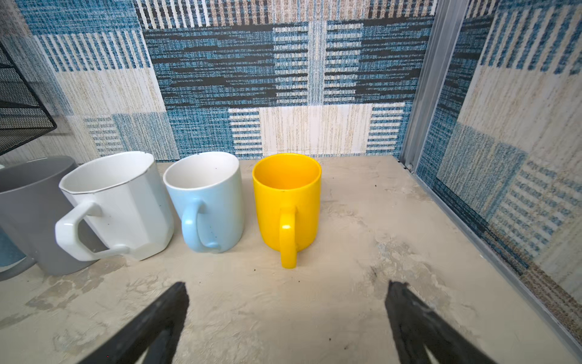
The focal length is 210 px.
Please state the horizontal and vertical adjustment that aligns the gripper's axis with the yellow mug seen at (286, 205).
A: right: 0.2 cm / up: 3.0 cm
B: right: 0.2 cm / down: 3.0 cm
B: right: 0.2 cm / down: 3.0 cm
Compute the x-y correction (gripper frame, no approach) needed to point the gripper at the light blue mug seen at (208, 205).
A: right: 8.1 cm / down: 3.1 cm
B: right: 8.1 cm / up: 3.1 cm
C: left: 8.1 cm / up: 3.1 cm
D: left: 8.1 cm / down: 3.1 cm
D: left: 8.1 cm / down: 3.1 cm
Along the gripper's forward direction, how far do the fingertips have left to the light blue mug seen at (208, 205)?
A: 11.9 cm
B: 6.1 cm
A: 11.9 cm
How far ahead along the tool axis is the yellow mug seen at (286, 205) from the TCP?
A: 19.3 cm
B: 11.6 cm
B: 11.6 cm
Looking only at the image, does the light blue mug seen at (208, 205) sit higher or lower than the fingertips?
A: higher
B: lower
A: higher
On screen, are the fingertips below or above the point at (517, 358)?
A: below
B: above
B: above
